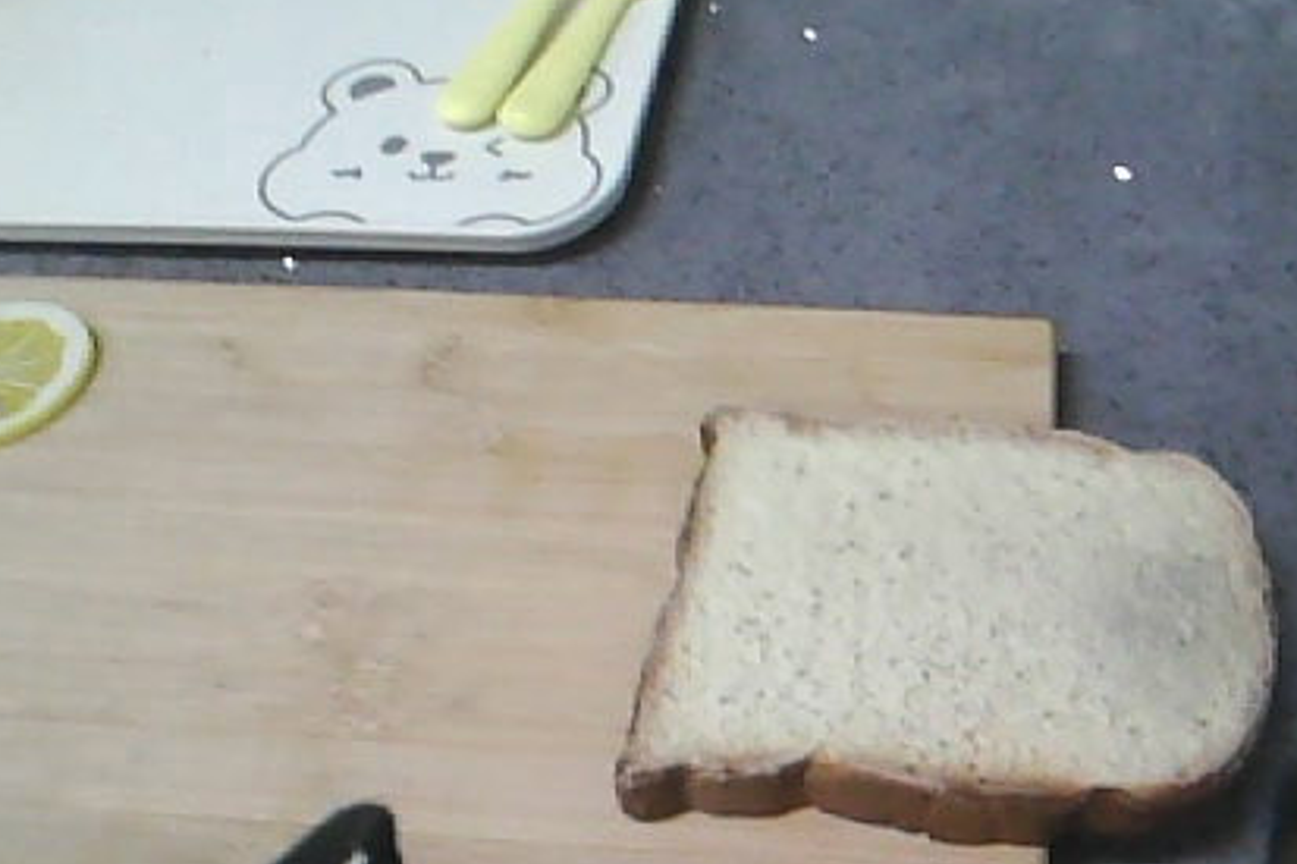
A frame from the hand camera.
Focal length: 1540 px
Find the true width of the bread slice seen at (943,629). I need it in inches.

~5.3 in

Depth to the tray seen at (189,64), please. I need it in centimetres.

~57.6 cm

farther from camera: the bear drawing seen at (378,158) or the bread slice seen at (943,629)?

The bear drawing

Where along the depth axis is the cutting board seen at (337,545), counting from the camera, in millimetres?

~393 mm

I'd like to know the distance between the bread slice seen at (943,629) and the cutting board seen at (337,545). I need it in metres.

~0.159 m

